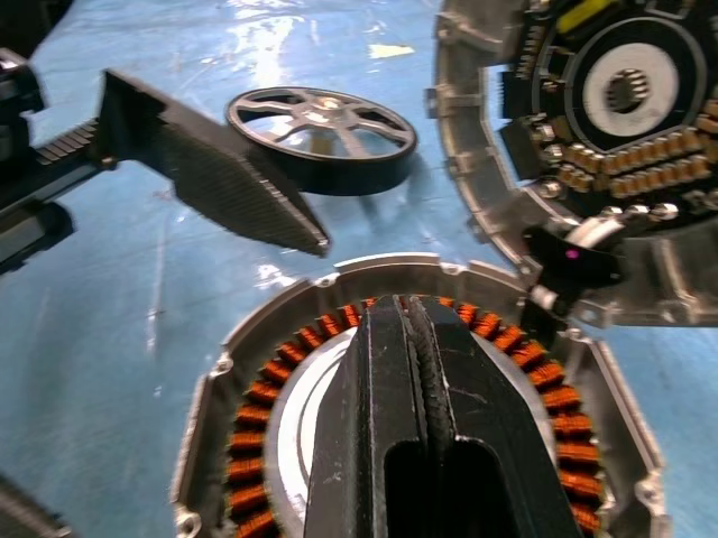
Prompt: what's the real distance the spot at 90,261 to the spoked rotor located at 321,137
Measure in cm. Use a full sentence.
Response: The actual distance between the spot at 90,261 and the spoked rotor located at 321,137 is close to 10.6 centimetres.

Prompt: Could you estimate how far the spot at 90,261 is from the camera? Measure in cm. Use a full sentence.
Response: The spot at 90,261 appears at a camera distance of 17.5 centimetres.

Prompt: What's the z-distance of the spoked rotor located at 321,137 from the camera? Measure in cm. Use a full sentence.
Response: The spoked rotor located at 321,137 is at a depth of 18.3 centimetres.

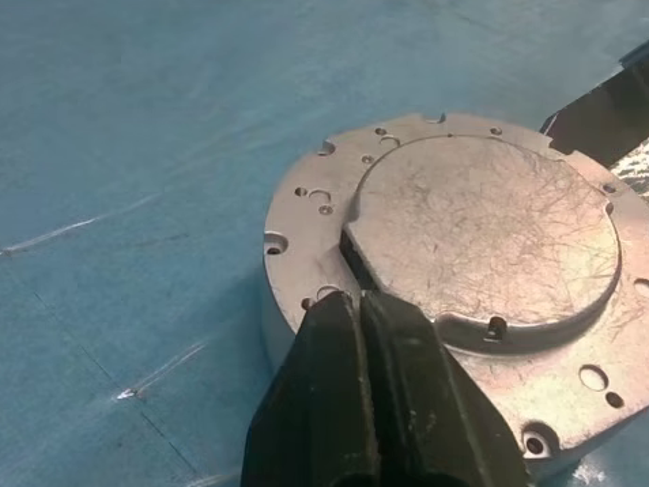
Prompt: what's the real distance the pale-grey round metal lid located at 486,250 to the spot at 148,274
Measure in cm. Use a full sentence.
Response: The actual distance between the pale-grey round metal lid located at 486,250 and the spot at 148,274 is close to 9.0 centimetres.

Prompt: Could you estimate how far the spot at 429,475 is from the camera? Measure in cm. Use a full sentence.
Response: The spot at 429,475 appears at a camera distance of 5.8 centimetres.

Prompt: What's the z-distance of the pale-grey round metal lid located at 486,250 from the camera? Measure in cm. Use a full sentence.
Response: The pale-grey round metal lid located at 486,250 is at a depth of 11.7 centimetres.

